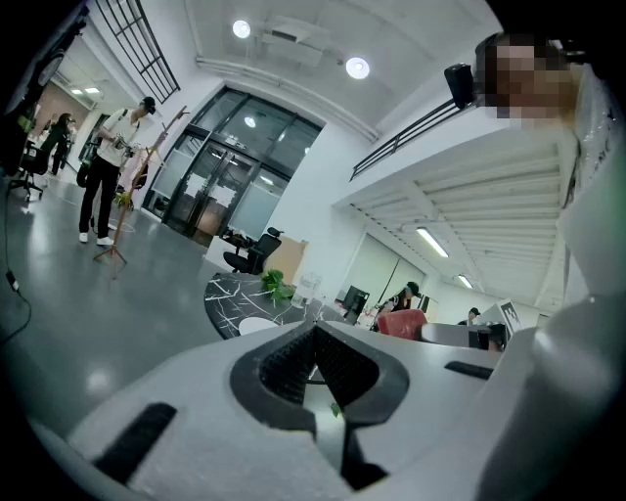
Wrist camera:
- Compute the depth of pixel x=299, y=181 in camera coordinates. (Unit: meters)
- Approximately 3.450m.
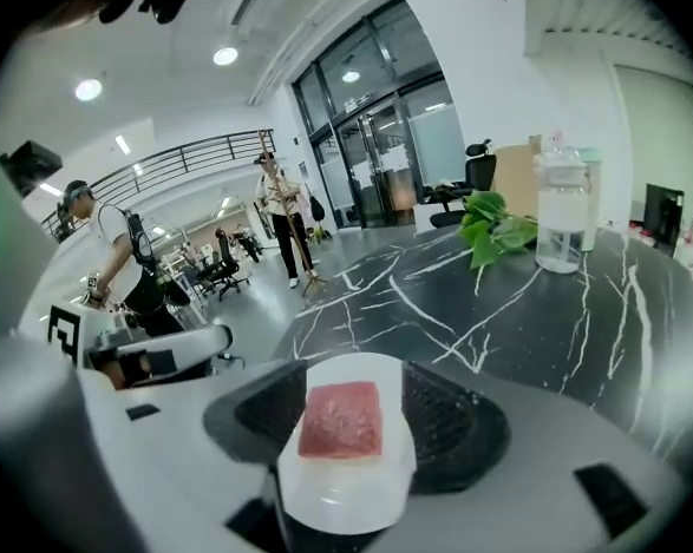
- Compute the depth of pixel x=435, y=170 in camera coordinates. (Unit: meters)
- Approximately 2.708m.
